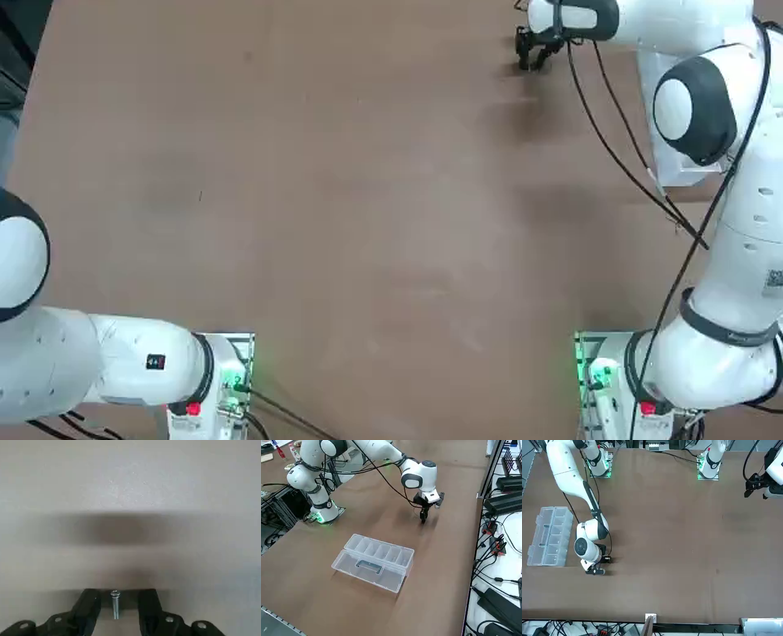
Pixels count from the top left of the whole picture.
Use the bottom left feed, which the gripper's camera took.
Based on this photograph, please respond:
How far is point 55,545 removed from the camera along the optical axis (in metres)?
0.15

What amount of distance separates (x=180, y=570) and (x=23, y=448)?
6.78 inches

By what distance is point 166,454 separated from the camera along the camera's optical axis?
145 mm

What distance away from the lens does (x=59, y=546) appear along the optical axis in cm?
15.5

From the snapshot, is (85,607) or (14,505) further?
(14,505)

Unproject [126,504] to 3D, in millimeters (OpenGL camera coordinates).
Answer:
(-3, 29, -150)

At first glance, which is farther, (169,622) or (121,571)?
(121,571)

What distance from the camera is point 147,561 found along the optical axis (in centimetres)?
15.6

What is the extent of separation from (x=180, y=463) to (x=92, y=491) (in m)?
0.08

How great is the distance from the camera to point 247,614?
163mm

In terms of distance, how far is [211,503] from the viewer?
5.91 inches

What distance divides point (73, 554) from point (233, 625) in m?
0.17

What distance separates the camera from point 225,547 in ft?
0.51

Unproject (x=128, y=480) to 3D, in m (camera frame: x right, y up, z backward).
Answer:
(-0.002, 0.049, -0.148)

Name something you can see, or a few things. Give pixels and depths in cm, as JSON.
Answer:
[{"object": "small metal screw", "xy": [115, 603], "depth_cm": 15.7}]

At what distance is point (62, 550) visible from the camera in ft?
0.51

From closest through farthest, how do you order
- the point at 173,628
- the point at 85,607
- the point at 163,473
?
the point at 173,628, the point at 85,607, the point at 163,473

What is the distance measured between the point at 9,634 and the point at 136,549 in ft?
0.34
